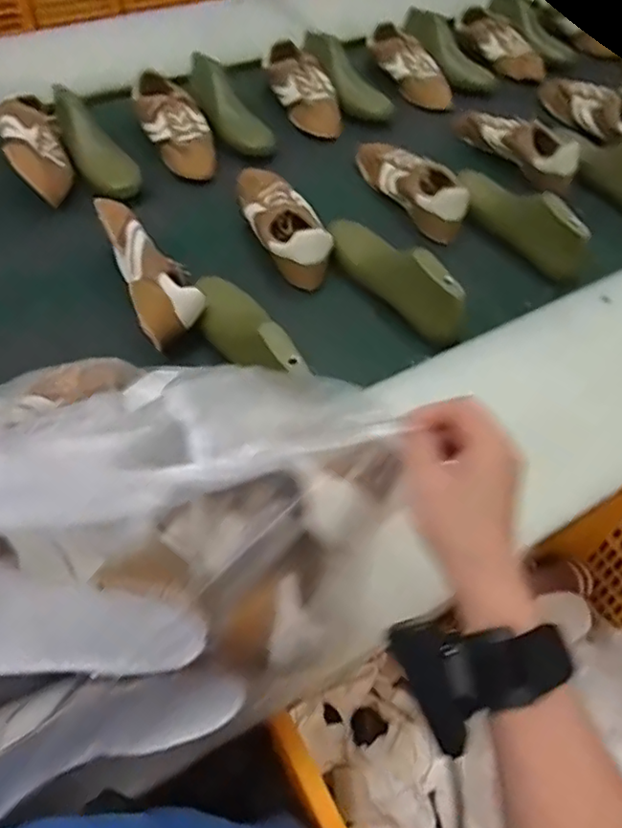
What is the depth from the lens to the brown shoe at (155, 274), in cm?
79.0
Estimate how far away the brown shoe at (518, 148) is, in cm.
106.7
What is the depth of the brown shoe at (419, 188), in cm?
99.3
